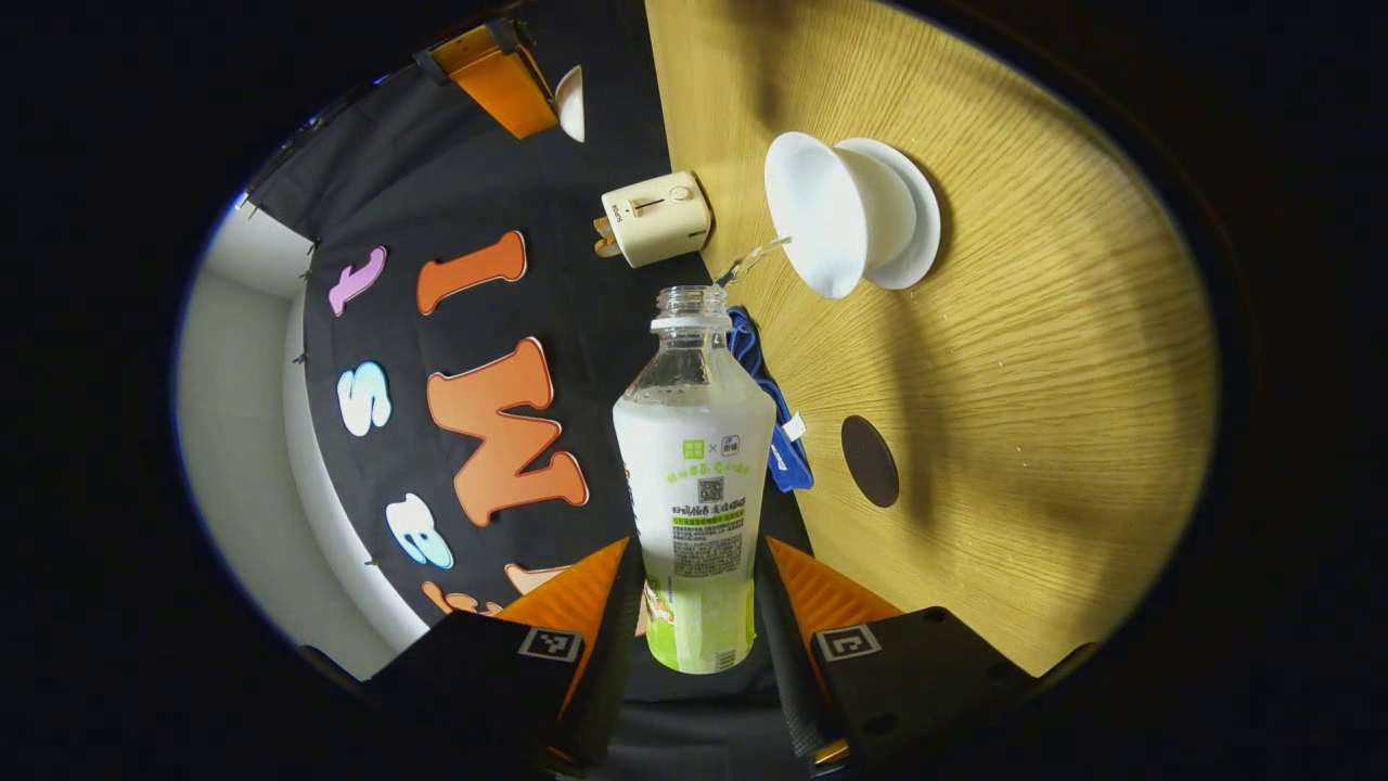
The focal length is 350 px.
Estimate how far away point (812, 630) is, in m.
0.073
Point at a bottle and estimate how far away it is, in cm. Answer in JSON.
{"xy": [691, 410], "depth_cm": 9.6}
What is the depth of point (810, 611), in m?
0.083
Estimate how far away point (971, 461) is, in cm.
13.6
